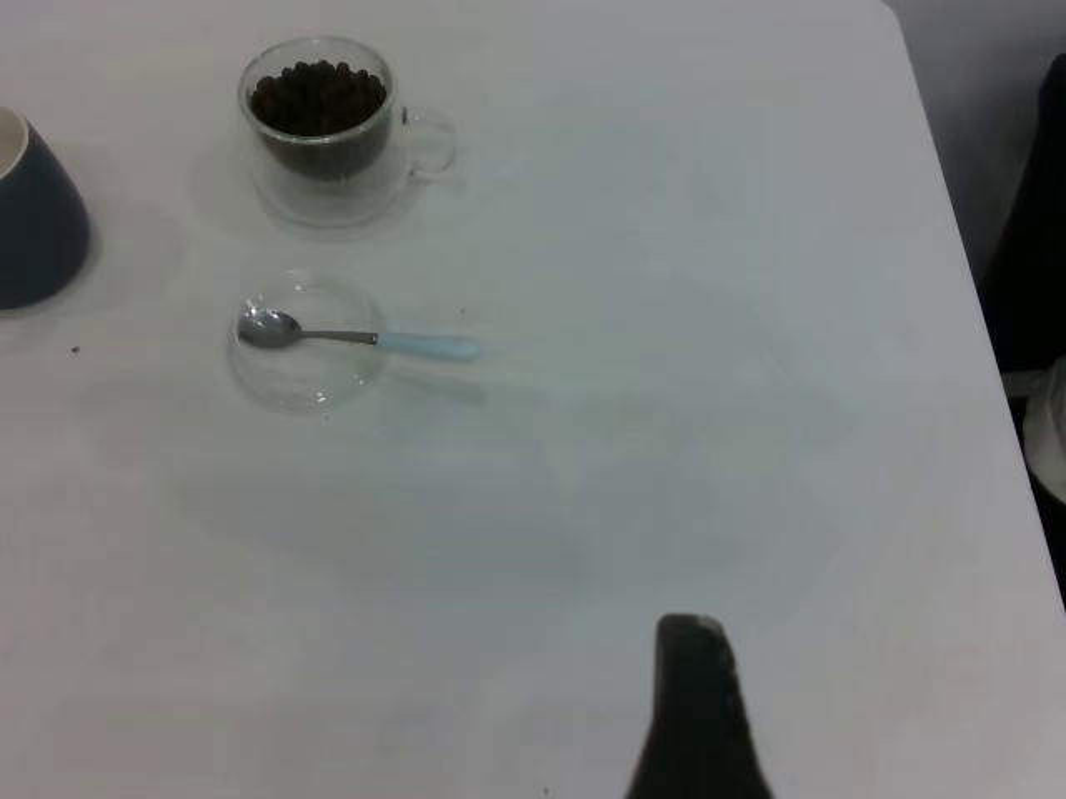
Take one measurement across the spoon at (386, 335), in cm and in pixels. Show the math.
True span ≈ 13.1 cm
Opposite edges: (238, 326), (476, 341)
Apparent span = √((476 − 238)² + (341 − 326)²) = 238 px
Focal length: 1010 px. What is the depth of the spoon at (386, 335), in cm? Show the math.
Distance = focal length × true span ÷ apparent span = 1010 × 13.1 ÷ 238 = 55.6 cm
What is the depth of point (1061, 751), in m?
0.46
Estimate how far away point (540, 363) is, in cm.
56.3
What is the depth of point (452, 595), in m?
0.49
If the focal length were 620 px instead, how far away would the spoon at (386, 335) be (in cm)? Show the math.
Distance = focal length × true span ÷ apparent span = 620 × 13.1 ÷ 238 = 34.1 cm
